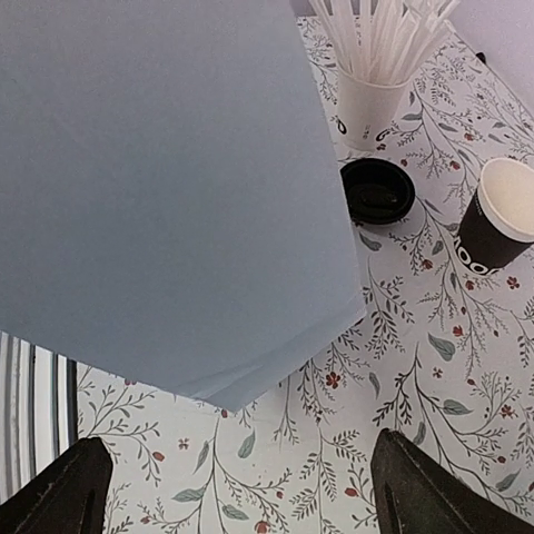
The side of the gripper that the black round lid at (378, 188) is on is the right.
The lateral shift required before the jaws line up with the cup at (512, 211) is 275 millimeters right.
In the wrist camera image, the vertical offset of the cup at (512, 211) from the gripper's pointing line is 6 millimeters up.
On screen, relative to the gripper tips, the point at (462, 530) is lower.
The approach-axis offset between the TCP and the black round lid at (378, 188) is 344 millimeters.
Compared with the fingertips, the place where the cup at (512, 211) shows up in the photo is higher.
